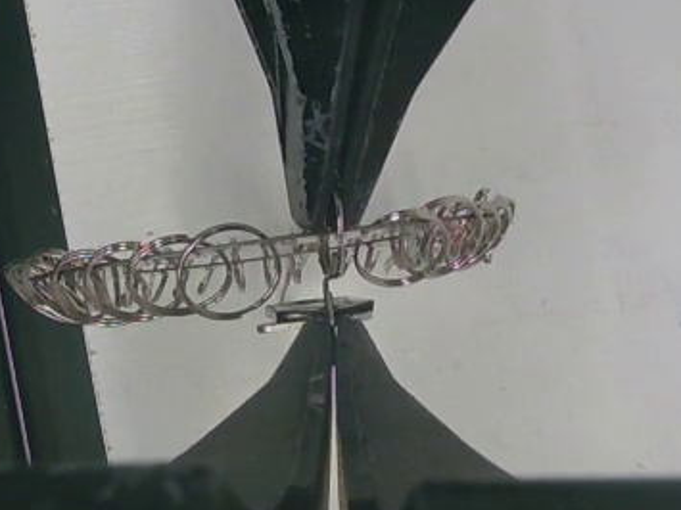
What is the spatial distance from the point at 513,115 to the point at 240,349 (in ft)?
0.60

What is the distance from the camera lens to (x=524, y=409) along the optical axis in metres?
0.38

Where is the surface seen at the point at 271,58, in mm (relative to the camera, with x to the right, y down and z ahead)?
(-14, -39, 150)

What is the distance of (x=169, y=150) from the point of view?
356mm

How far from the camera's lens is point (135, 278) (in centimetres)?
17.1

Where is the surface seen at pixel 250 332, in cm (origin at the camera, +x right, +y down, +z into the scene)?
(-4.3, 3.7, 35.7)

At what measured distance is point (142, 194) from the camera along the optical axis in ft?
1.16

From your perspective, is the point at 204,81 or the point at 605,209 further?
the point at 605,209

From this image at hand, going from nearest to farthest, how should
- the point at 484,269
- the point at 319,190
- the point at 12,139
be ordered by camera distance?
the point at 319,190 → the point at 12,139 → the point at 484,269

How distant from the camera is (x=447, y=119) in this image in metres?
0.38

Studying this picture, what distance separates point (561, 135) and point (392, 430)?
1.082 feet

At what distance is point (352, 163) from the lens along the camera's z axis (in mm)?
145

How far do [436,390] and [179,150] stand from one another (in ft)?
0.56

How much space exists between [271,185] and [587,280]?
170 mm

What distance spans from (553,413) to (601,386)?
0.03 metres

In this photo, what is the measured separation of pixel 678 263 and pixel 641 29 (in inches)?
5.02

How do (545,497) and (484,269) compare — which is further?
(484,269)

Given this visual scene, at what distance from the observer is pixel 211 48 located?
1.188 feet

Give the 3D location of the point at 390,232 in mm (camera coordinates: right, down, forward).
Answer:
(12, -5, 180)

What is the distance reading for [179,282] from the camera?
17.0 cm

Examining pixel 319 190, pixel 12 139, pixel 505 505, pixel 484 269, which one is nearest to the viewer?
pixel 505 505

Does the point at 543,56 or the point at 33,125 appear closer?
the point at 33,125

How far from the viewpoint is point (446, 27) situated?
121mm
